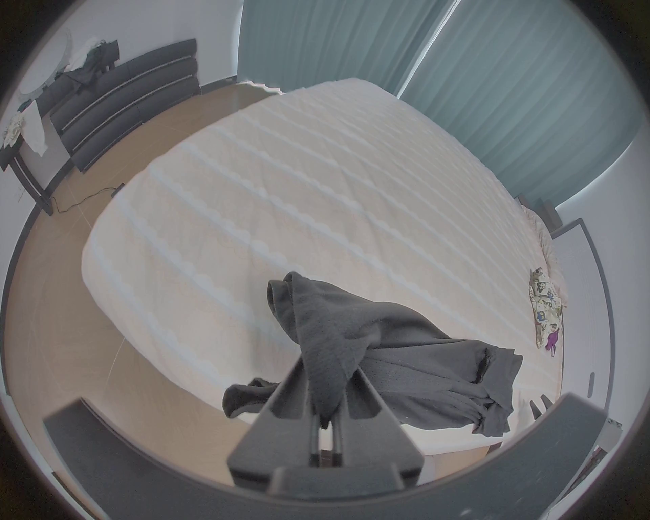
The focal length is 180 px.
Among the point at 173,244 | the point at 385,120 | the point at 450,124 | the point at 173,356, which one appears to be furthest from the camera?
the point at 450,124

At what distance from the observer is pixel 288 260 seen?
0.722 feet

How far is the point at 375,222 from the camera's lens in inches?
11.38

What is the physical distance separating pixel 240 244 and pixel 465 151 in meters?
1.283

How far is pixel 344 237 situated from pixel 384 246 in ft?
0.229

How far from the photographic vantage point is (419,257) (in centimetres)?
29.1

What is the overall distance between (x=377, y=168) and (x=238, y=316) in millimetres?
388

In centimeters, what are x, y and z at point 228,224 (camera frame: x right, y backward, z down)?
(-12.8, -21.3, -4.8)

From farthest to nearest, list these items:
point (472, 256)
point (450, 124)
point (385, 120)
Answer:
point (450, 124) → point (385, 120) → point (472, 256)

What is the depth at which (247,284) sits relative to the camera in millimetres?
194

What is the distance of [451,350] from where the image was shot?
222mm

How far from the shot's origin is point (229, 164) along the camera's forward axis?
0.817ft

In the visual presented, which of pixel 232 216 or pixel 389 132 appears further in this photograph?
pixel 389 132

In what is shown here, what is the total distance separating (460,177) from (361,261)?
2.075ft

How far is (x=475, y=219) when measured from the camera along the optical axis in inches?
17.01

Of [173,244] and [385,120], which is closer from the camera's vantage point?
[173,244]

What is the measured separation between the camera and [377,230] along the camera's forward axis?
0.929ft

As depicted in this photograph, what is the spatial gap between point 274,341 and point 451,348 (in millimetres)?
265

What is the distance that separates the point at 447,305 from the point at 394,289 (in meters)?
0.123

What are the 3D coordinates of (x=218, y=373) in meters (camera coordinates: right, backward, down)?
(-0.112, -0.149, 0.121)

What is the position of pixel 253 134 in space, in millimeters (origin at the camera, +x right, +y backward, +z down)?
(-144, -293, -255)

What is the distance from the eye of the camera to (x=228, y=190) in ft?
0.759
